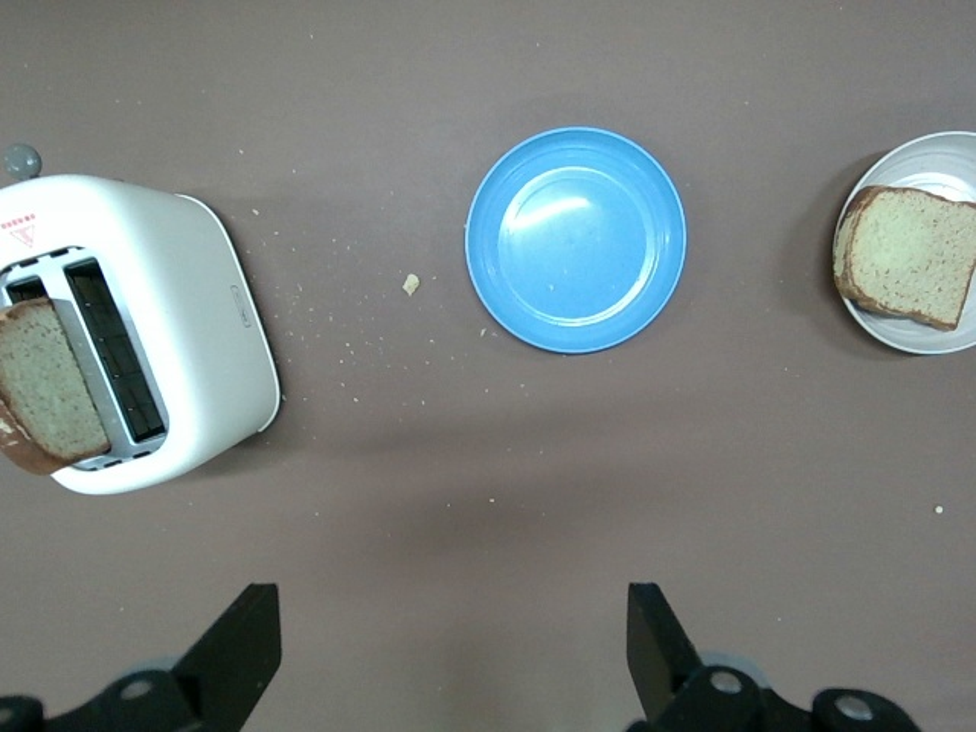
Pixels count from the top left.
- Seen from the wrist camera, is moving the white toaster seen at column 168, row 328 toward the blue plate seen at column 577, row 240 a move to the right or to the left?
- Right
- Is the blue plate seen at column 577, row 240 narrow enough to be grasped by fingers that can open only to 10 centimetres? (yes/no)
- No
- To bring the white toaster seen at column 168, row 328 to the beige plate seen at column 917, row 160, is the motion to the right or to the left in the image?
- Right
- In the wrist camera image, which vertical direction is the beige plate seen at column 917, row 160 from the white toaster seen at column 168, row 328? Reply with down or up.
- Up
